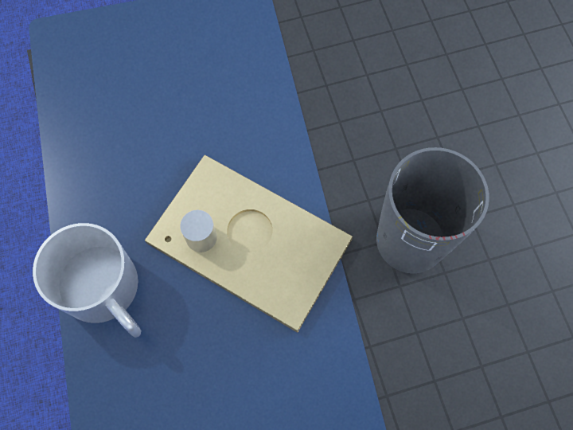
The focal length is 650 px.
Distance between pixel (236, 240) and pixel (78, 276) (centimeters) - 17.6 cm
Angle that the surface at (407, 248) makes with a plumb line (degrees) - 3 deg
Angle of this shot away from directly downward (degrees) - 20 deg
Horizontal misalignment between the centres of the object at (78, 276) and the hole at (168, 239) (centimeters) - 8.9 cm
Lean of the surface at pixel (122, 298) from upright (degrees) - 2 deg
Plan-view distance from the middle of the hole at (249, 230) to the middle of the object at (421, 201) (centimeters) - 18.1 cm
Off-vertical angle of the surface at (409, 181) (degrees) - 3 deg
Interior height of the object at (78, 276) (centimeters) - 6.5 cm
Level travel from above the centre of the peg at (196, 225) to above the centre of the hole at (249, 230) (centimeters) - 5.4 cm
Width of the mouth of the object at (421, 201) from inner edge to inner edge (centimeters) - 8.6 cm
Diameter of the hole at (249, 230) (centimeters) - 5.1 cm
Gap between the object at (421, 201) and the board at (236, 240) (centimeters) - 2.7 cm
